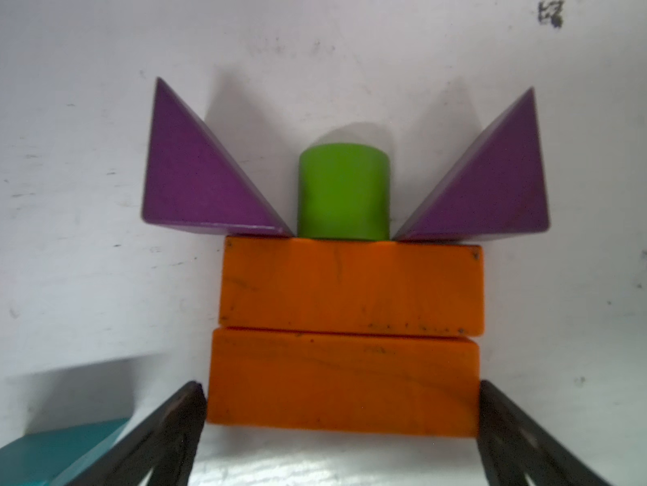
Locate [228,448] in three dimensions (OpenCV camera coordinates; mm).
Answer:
(-35, 71, 103)

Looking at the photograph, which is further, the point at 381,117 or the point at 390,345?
the point at 381,117

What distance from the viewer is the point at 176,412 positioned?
8.3cm

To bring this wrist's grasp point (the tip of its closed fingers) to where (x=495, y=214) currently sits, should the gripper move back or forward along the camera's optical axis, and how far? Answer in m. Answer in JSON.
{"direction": "back", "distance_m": 0.019}

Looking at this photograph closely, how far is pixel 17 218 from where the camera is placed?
11.5 centimetres

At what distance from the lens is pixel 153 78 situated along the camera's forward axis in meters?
0.117

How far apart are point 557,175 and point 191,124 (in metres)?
0.136

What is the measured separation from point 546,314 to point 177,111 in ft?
0.477

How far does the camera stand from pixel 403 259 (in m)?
0.090

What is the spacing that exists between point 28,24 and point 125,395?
14.9 cm

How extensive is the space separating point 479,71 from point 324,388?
0.130 m

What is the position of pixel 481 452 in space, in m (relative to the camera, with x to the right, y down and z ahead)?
(0.052, 0.064, 0.087)

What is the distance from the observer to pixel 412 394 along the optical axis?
0.088 meters

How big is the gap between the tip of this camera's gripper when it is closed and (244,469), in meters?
0.045

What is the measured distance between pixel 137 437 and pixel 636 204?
7.30 inches

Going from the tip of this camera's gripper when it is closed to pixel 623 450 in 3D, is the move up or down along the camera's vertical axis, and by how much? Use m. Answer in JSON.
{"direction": "down", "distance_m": 0.022}

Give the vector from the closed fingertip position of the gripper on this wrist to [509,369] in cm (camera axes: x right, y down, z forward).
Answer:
(6.5, -0.5, 0.5)

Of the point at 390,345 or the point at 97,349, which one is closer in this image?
the point at 390,345

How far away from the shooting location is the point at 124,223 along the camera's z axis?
112 mm

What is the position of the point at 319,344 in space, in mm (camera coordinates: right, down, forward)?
(-1, 31, 91)

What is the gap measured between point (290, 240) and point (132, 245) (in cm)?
6.7

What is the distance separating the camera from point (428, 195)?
103mm

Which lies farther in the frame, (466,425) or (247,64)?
(247,64)

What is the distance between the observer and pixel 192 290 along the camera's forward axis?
10.9cm

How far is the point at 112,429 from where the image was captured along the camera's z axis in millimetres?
101
